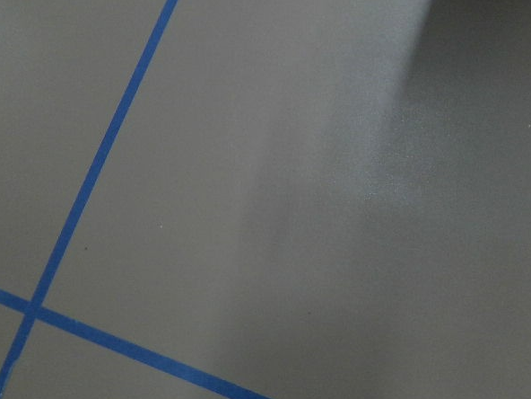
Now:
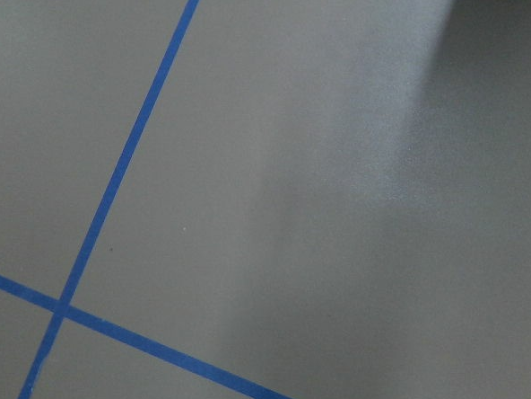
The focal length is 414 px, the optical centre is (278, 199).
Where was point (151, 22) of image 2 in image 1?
[129, 20]
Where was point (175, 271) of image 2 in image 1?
[151, 270]
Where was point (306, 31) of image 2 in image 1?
[285, 29]
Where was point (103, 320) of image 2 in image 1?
[76, 321]
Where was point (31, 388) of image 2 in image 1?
[0, 394]
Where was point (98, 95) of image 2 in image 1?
[75, 93]
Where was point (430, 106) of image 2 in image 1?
[409, 102]
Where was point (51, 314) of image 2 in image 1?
[22, 315]
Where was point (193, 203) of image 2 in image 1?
[170, 200]
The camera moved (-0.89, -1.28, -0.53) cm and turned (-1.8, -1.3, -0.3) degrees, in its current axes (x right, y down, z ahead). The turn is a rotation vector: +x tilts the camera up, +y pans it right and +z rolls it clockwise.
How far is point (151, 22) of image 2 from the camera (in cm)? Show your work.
Match in image 1: (129, 20)
Lens distortion: small
Corrected for the turn = (129, 20) rotated by (1.8, 1.3, 0.3) degrees = (138, 5)
Disparity in y = 5 - 22 = -17 px
Pixels from centre = 5 - 199 = -194 px
Depth = (focal length * move down - pixels from centre * move ahead) / disparity = (414 * (-1.28) - (-194) * (-0.53)) / (-17) = (-529.92 - 102.82) / (-17) = -632.74 / (-17) = 37.2 cm
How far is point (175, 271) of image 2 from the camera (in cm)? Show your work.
Match in image 1: (151, 270)
Lens distortion: small
Corrected for the turn = (151, 270) rotated by (1.8, 1.3, 0.3) degrees = (161, 256)
Disparity in y = 256 - 271 = -15 px
Pixels from centre = 256 - 199 = 57 px
Depth = (focal length * move down - pixels from centre * move ahead) / disparity = (414 * (-1.28) - 57 * (-0.53)) / (-15) = (-529.92 - (-30.21)) / (-15) = -499.71 / (-15) = 33.3 cm
